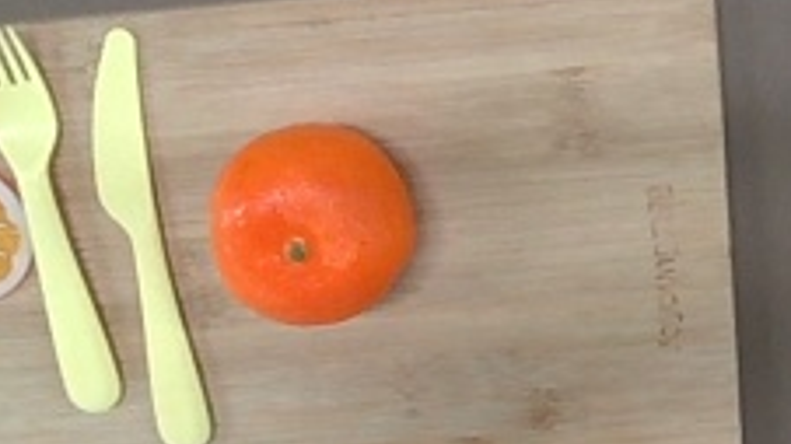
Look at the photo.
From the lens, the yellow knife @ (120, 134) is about 53 centimetres away.
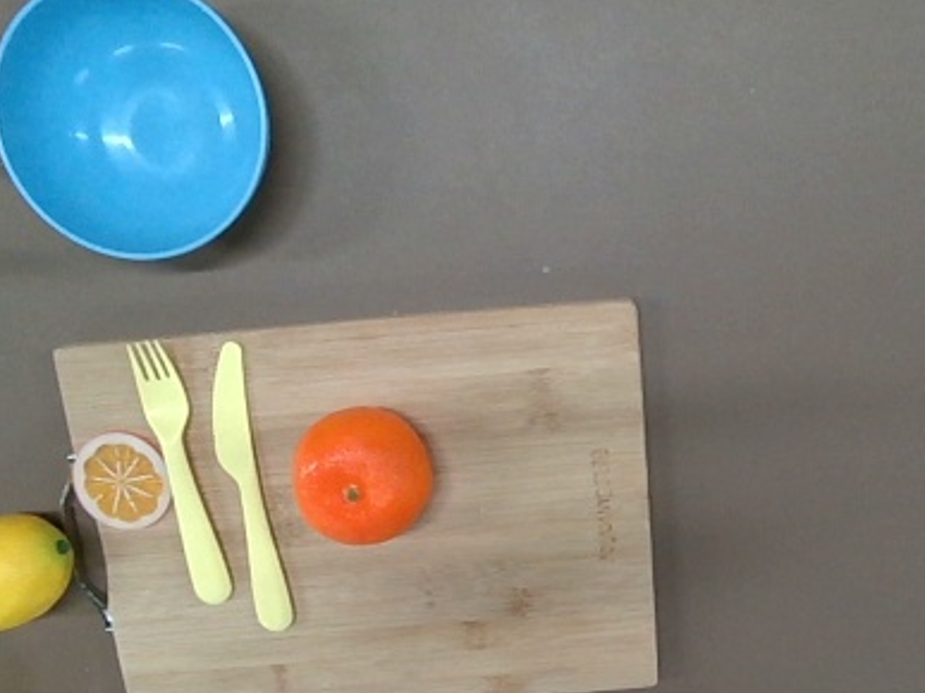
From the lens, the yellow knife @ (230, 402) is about 53 centimetres away.
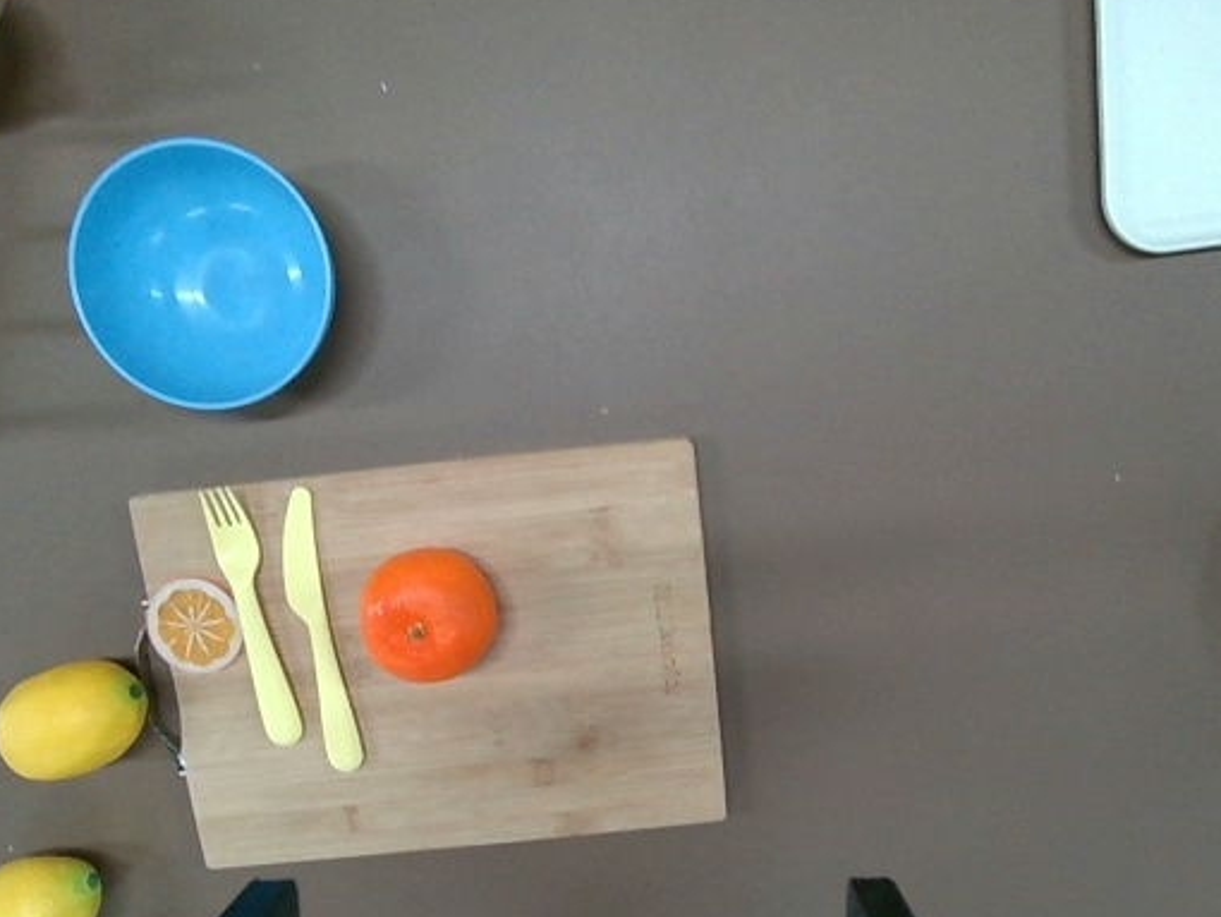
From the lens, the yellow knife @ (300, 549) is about 54 centimetres away.
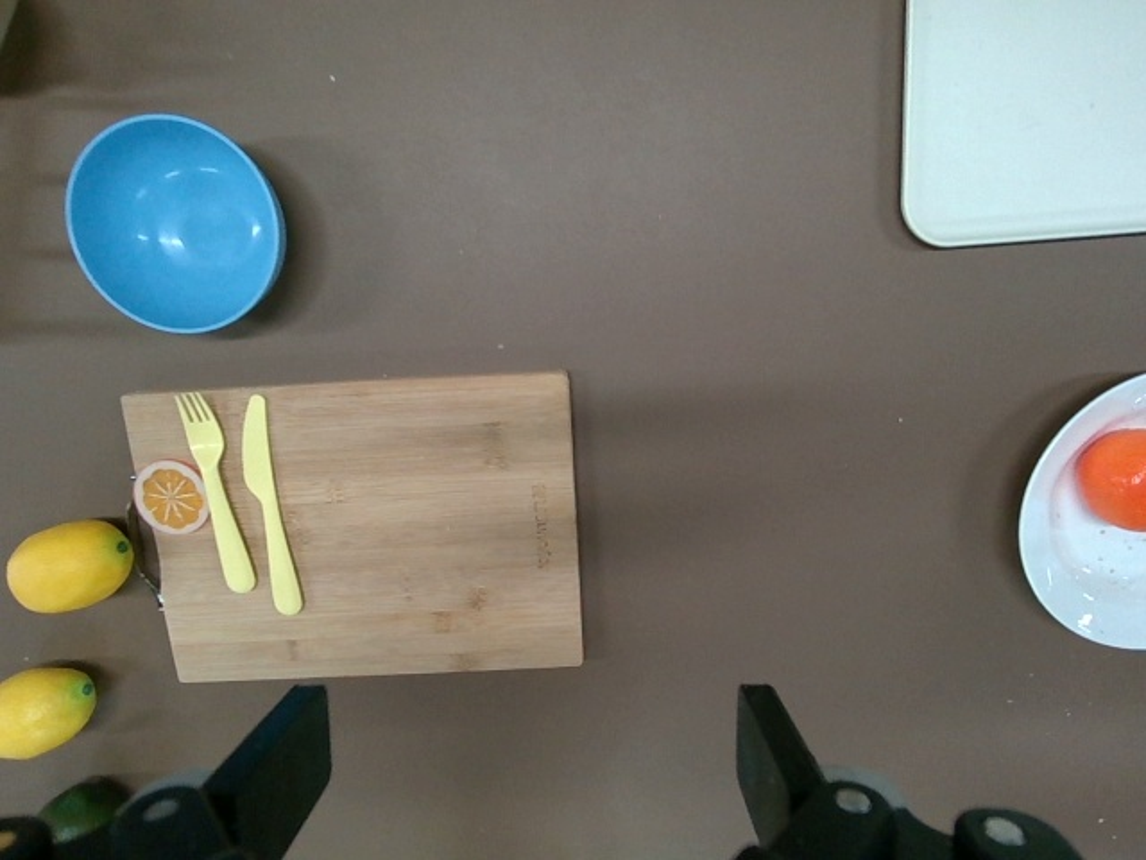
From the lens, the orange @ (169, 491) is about 52 centimetres away.
